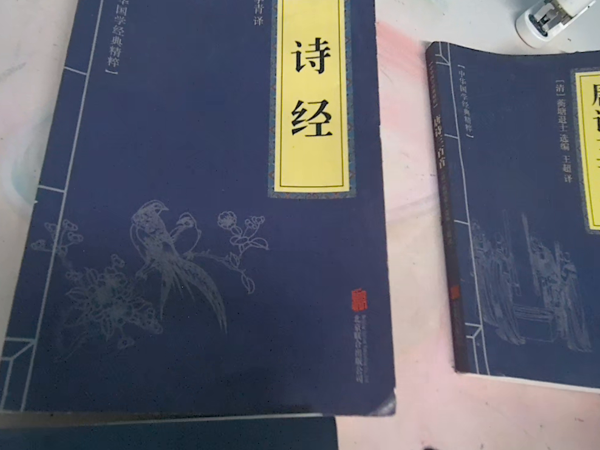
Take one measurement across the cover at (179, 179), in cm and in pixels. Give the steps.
Real span ~ 12.6 cm
Edges: (41, 176), (382, 184)
Apparent span = sqrt((382 - 41)**2 + (184 - 176)**2) = 341 px
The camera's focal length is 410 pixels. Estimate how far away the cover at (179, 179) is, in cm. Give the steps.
Depth = focal length * real span / apparent span = 410 * 12.6 / 341 = 15.1 cm
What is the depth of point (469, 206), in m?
0.208
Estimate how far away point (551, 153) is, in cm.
22.9
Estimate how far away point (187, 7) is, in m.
0.182
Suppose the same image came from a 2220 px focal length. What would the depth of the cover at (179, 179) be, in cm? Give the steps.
Depth = focal length * real span / apparent span = 2220 * 12.6 / 341 = 82.0 cm
